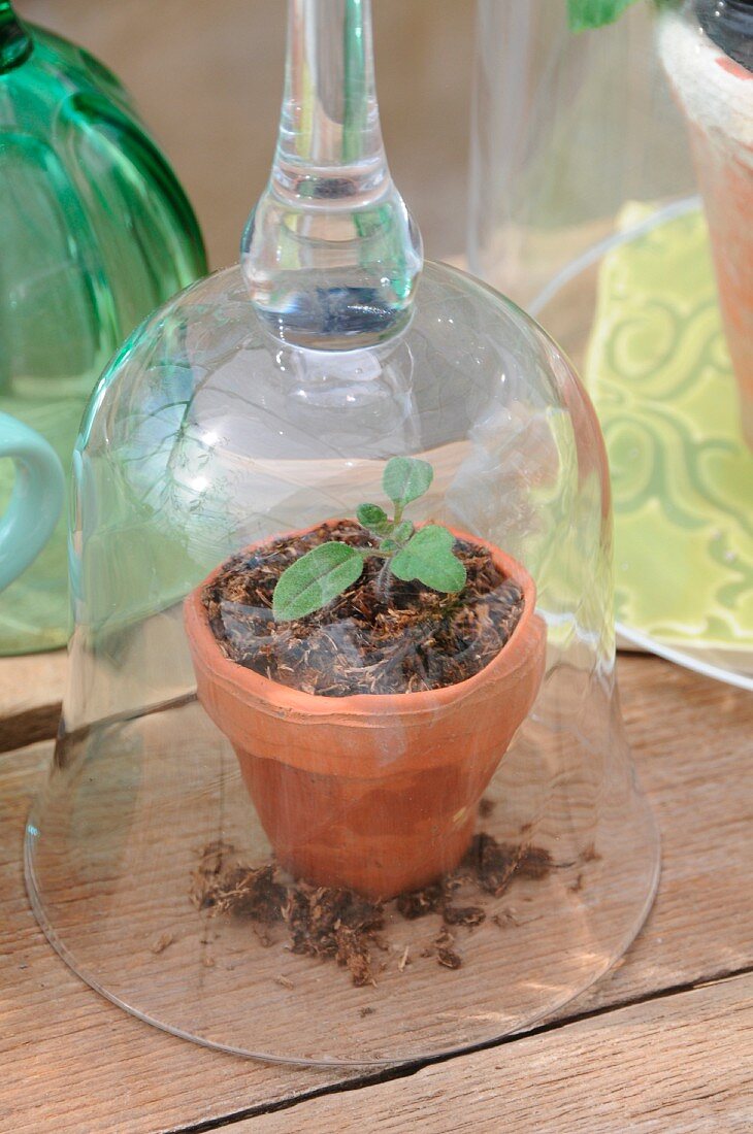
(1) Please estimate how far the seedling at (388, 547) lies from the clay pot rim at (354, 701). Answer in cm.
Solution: 3.3 cm
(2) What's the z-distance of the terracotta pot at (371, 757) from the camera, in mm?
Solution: 415 mm.
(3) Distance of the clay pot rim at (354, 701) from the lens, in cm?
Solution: The clay pot rim at (354, 701) sits about 41.0 cm away.
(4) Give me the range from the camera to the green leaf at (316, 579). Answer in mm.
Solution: It's about 413 mm away.
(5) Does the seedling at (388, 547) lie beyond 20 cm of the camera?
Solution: Yes.
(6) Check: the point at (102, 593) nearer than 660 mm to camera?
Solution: Yes.
